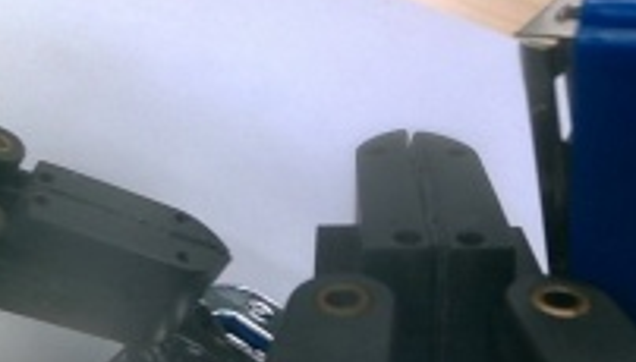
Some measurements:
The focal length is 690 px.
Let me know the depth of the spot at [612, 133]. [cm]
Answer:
6.6
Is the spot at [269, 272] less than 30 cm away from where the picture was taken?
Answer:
Yes.
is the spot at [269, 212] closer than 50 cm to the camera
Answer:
Yes.
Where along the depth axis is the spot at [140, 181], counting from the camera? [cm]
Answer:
21.8
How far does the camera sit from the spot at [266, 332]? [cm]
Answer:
15.8
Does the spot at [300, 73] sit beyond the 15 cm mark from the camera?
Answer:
Yes.
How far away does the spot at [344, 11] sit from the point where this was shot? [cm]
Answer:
30.1
